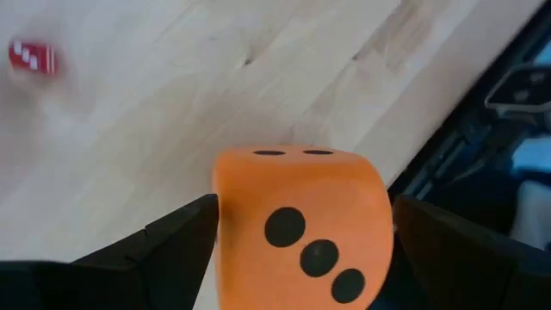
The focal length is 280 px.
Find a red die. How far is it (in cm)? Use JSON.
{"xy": [33, 57], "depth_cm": 12.9}
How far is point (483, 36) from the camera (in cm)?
22.4
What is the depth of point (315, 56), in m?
0.18
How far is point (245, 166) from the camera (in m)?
0.11
